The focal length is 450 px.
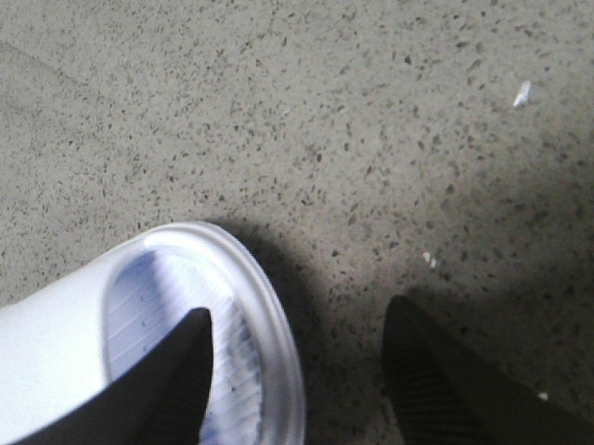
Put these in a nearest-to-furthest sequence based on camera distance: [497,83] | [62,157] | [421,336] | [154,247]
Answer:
1. [421,336]
2. [497,83]
3. [154,247]
4. [62,157]

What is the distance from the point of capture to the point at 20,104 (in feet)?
0.924

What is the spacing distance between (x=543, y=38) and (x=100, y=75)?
0.684 feet

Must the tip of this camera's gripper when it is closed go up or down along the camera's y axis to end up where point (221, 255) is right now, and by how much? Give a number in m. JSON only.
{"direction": "up", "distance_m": 0.019}

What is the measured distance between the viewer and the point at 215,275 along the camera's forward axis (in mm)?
137

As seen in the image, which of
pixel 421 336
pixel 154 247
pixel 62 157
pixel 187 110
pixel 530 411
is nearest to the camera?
pixel 530 411

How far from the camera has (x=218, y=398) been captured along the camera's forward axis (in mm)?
134

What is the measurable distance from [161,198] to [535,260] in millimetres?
143

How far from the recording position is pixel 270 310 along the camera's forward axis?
120 mm

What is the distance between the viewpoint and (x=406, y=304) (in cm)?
10.9

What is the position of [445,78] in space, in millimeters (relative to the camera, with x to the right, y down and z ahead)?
(44, -41, 139)

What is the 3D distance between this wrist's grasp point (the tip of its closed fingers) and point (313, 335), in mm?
25

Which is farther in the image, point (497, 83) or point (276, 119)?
point (276, 119)

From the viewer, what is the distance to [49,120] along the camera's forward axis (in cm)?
25.8

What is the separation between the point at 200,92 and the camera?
196mm

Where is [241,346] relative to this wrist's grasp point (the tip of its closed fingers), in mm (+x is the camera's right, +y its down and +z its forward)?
(-18, 6, 13)

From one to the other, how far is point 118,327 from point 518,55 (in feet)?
0.463

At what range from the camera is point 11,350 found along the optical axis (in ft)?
0.466

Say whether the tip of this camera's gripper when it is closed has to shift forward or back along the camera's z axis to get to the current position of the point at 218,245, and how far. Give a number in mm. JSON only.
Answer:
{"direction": "forward", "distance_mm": 19}

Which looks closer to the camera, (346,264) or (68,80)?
(346,264)

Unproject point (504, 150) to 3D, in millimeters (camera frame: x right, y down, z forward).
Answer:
(55, -17, 125)

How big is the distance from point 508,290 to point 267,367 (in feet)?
0.210

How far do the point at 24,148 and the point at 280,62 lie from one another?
17.8 centimetres

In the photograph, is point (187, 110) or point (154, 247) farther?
point (187, 110)

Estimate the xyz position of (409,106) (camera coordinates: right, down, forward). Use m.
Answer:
(0.034, -0.033, 0.143)

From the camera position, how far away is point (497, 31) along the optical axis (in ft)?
0.438

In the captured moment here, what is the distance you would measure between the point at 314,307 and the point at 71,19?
241 mm
